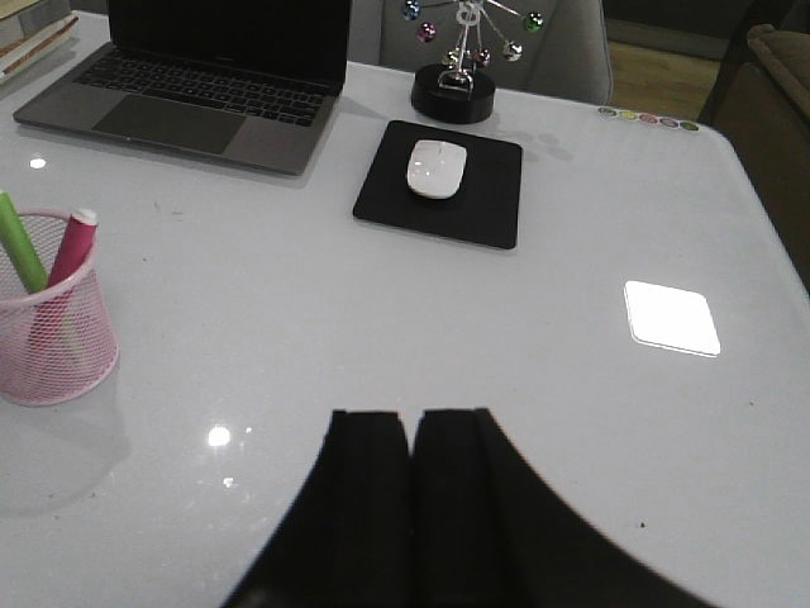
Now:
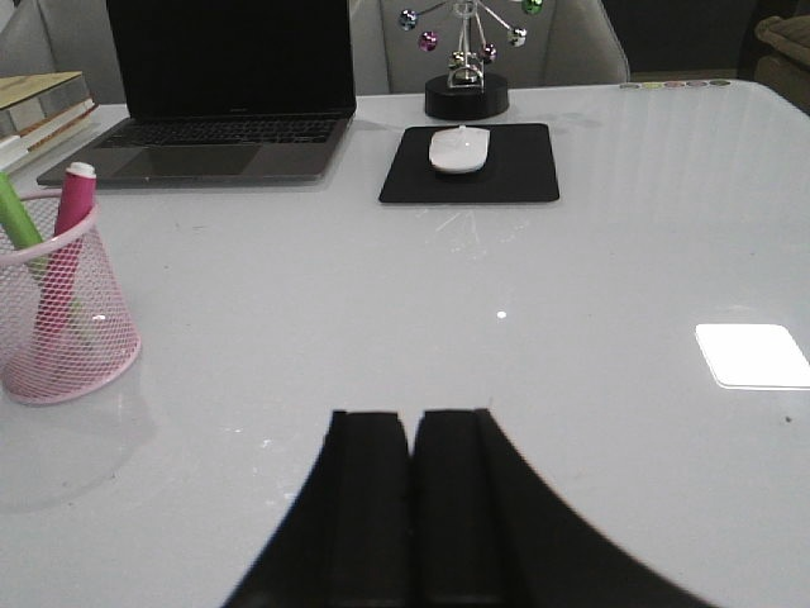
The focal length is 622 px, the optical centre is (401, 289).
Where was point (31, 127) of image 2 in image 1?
[8, 47]
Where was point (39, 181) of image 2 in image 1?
[17, 120]
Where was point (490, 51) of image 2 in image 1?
[484, 56]
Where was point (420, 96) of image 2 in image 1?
[409, 78]
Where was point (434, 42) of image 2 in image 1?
[432, 35]
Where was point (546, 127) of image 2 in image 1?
[520, 150]
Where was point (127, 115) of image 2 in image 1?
[108, 39]
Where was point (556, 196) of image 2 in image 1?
[513, 245]
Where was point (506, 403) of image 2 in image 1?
hidden
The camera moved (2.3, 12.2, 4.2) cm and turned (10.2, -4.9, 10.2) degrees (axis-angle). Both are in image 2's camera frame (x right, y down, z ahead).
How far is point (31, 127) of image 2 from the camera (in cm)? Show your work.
Match in image 1: (8, 47)
Lens distortion: small
Corrected for the turn = (8, 47) rotated by (-10.2, 4.9, -10.2) degrees = (69, 236)
Parallax in y = 236 - 127 = 109 px
Pixels from centre = 236 - 289 = -53 px
Depth = (focal length * move down - pixels from centre * move ahead) / parallax = (622 * 12.2 - (-53) * 4.2) / 109 = (7588.4 - (-222.6)) / 109 = 7811 / 109 = 71.7 cm
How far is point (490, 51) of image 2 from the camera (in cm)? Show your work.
Match in image 1: (484, 56)
Lens distortion: small
Corrected for the turn = (484, 56) rotated by (-10.2, 4.9, -10.2) degrees = (501, 158)
Parallax in y = 158 - 51 = 107 px
Pixels from centre = 158 - 289 = -131 px
Depth = (focal length * move down - pixels from centre * move ahead) / parallax = (622 * 12.2 - (-131) * 4.2) / 107 = (7588.4 - (-550.2)) / 107 = 8138.6 / 107 = 76.1 cm
